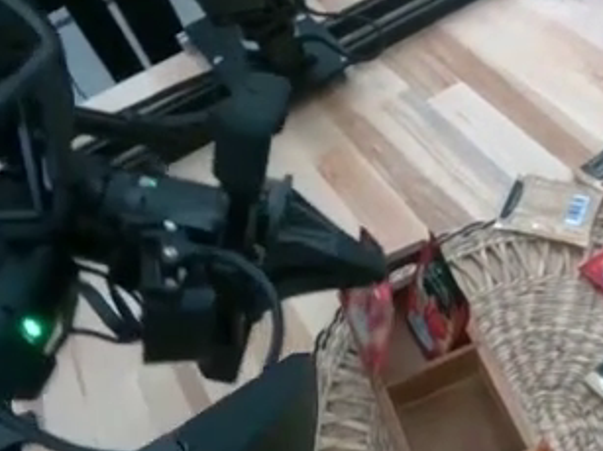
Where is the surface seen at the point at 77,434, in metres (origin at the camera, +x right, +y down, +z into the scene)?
(-0.170, 0.162, 0.515)

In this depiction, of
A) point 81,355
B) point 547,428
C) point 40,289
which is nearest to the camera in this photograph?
point 40,289

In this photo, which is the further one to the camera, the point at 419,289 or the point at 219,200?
the point at 419,289

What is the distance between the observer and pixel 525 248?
0.486 metres

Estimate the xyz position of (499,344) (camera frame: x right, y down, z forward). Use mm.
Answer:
(144, 86, 442)

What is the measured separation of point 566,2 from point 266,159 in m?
0.510

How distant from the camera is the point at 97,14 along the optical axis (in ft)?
4.675

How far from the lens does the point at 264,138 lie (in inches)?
12.20

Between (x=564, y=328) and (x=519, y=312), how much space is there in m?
0.035

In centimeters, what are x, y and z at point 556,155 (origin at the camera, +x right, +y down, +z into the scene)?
(22.5, -6.2, 53.9)

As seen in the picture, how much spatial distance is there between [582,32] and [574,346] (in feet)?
1.207

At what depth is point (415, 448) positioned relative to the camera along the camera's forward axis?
15.98 inches

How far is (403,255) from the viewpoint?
1.446 feet

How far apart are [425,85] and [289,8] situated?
153 millimetres

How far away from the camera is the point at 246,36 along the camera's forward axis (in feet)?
2.183

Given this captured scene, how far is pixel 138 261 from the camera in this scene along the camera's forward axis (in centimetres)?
34.8

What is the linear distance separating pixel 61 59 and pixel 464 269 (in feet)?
1.020

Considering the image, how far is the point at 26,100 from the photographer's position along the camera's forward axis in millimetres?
307

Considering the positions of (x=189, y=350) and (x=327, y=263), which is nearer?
(x=189, y=350)

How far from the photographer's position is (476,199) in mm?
537

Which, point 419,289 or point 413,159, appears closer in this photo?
point 419,289

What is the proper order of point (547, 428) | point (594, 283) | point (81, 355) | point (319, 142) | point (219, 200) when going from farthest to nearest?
1. point (319, 142)
2. point (81, 355)
3. point (594, 283)
4. point (547, 428)
5. point (219, 200)

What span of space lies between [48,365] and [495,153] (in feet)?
1.323
